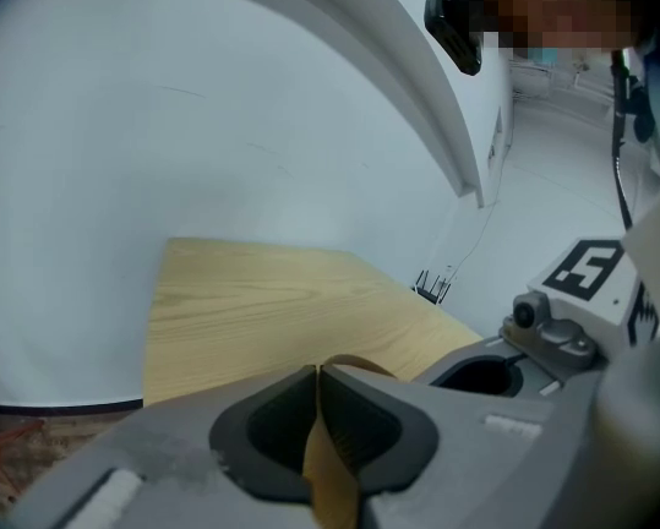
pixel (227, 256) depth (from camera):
335 mm
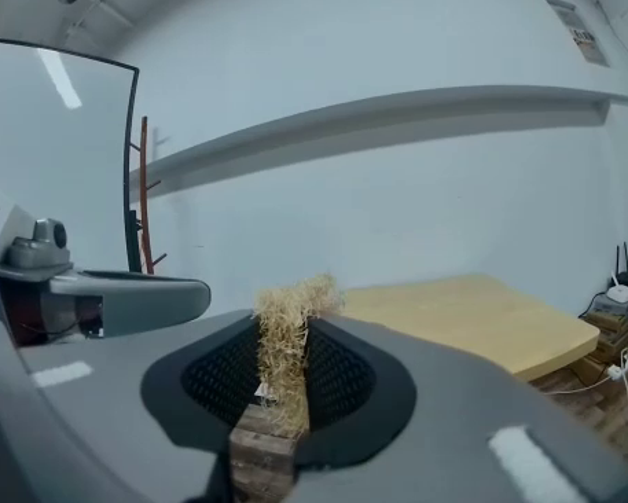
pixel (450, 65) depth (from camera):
534 mm
